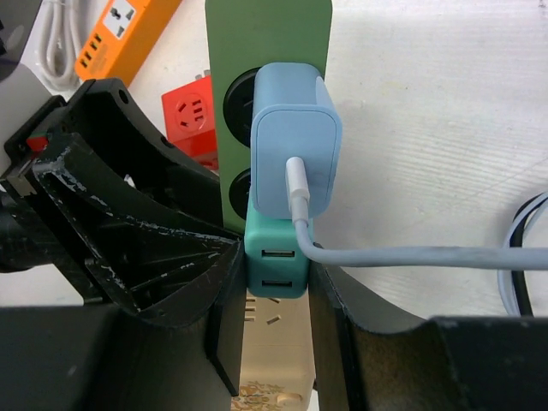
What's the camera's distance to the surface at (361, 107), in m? 0.269
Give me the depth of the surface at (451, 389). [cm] 3.0
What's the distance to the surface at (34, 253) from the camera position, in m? 0.156
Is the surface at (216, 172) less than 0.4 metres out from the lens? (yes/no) yes
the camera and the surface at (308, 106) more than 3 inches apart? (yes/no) yes
